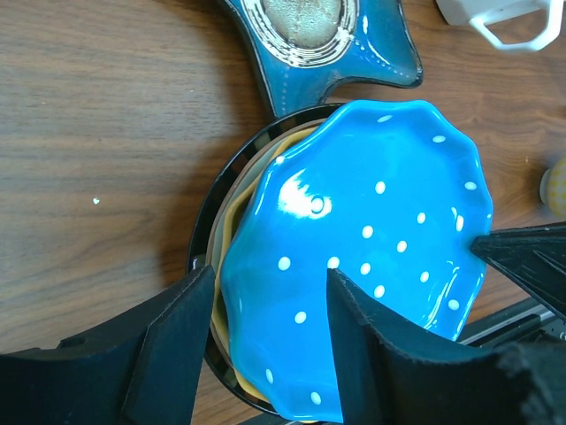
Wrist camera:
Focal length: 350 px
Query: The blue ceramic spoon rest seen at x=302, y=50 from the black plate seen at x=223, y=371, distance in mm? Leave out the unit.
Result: 225
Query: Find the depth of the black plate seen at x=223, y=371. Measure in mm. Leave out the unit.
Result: 177
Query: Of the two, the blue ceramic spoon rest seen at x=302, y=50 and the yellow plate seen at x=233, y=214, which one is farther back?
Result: blue ceramic spoon rest
